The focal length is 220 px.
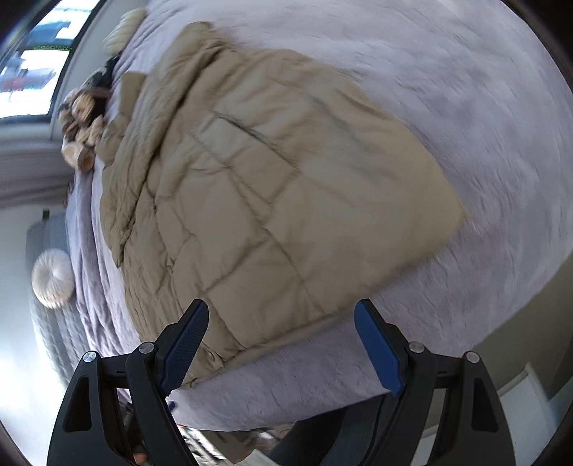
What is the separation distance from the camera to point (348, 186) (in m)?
0.131

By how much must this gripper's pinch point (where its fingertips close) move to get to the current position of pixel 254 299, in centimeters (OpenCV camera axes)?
(-2.3, 0.6, 4.8)

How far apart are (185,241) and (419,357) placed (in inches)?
9.26

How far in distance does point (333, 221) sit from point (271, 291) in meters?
0.072

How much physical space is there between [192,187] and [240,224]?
0.282 ft

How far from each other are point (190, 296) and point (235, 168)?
144 millimetres

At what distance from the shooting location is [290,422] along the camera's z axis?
0.228 metres

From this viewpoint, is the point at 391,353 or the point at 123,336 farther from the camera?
the point at 123,336

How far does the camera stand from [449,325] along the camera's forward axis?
119mm

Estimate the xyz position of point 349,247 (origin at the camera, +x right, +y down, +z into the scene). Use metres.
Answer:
(0.043, 0.000, 0.135)

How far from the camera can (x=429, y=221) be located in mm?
106

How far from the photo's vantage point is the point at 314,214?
0.480 feet

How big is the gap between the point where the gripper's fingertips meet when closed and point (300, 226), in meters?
0.058

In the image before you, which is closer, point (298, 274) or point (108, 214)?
point (298, 274)

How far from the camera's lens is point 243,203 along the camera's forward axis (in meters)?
0.174

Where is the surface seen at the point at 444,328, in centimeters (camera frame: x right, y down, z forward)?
(12.0, 6.0, 12.2)

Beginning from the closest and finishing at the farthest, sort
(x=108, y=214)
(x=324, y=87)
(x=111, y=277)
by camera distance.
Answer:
(x=324, y=87), (x=108, y=214), (x=111, y=277)

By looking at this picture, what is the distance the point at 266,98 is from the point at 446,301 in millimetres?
214

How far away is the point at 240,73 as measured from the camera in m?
0.176

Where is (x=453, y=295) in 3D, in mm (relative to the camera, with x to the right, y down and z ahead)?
(121, 34, 118)

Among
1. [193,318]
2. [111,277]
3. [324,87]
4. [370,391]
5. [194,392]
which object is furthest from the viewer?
[111,277]

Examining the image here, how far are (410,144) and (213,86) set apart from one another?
0.212 metres

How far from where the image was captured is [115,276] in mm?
559

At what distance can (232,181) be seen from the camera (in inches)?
7.07

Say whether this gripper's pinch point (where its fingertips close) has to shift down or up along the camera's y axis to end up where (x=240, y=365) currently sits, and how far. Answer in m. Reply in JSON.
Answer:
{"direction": "down", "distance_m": 0.099}

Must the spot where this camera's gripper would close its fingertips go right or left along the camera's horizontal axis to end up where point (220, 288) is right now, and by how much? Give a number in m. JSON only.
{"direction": "left", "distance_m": 0.057}

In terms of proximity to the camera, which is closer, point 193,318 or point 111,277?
point 193,318
